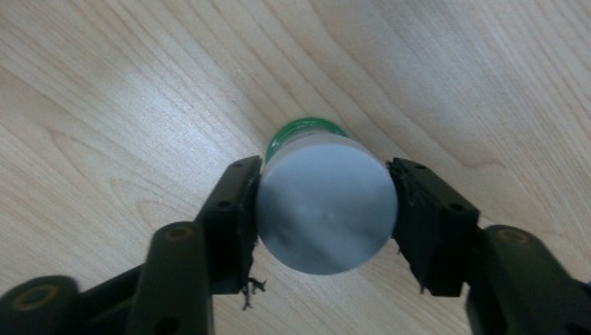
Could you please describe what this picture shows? A black two-fingered gripper has its fingers on either side of an object with a round, pale grey top and a green edge, above a light wood-grain surface.
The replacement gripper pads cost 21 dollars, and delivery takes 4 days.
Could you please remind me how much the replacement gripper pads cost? The replacement gripper pads cost 21 dollars.
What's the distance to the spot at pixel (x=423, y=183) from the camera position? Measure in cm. 8.5 cm
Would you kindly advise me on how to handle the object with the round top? Grip it gently from both sides
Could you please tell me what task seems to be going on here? Gripping a round-topped object
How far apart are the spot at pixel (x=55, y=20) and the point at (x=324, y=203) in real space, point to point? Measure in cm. 12.2 cm
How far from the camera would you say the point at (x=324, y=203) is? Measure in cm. 8.4 cm
